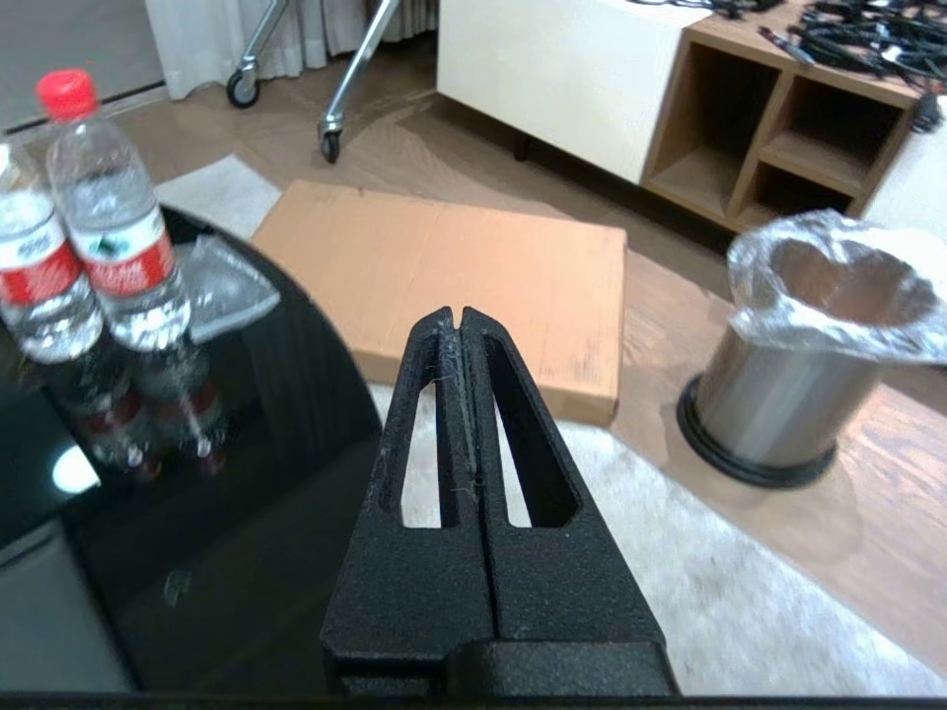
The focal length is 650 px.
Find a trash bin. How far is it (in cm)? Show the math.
Pixel: (863, 297)
Opposite edges: (744, 236), (872, 391)
Size in pixels = √((872 - 744)² + (391 - 236)²) = 201 px
Physical size ≈ 25.3 cm
Depth = focal length × physical size / size in pixels = 650 × 25.3 / 201 = 81.8 cm
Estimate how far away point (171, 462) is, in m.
0.442
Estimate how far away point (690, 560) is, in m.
0.873
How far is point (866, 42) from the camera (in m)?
0.973
